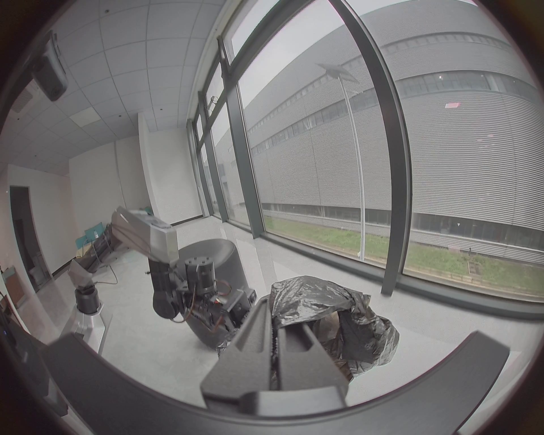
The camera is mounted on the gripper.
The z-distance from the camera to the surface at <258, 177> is 1.52 m.
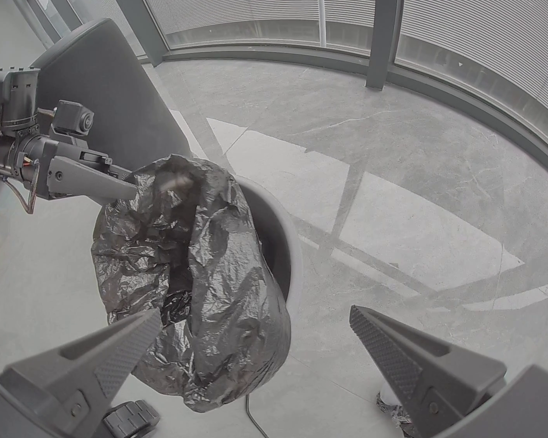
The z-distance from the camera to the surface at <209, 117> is 0.67 m.
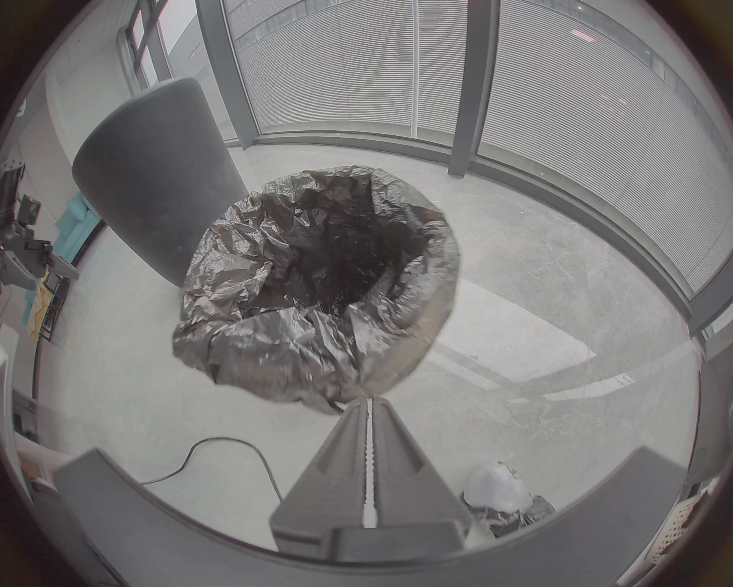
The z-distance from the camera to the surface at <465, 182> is 0.61 m.
